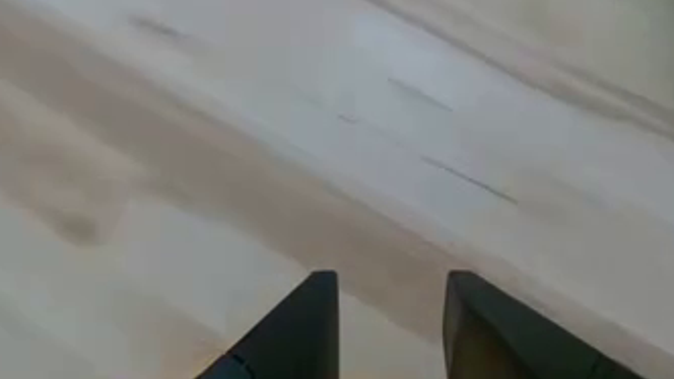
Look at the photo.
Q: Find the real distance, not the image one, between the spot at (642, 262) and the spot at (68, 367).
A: Between the spot at (642, 262) and the spot at (68, 367), the distance is 0.246m.
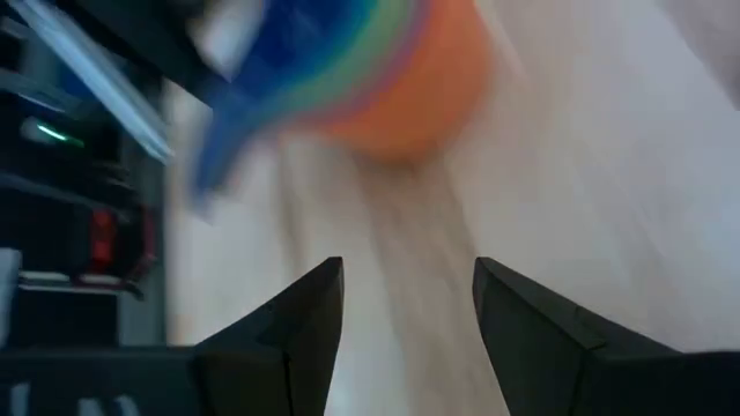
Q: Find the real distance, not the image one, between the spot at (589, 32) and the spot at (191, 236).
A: Between the spot at (589, 32) and the spot at (191, 236), the distance is 0.264m.
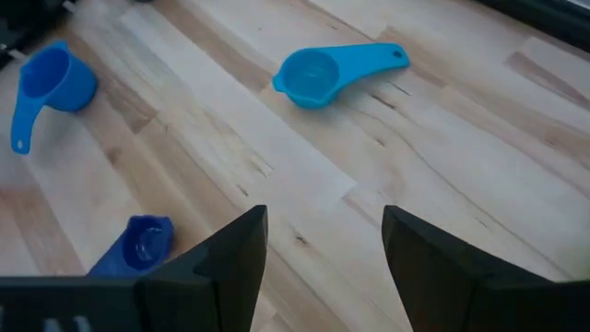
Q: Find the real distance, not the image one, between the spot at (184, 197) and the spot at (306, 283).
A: Between the spot at (184, 197) and the spot at (306, 283), the distance is 0.155m.
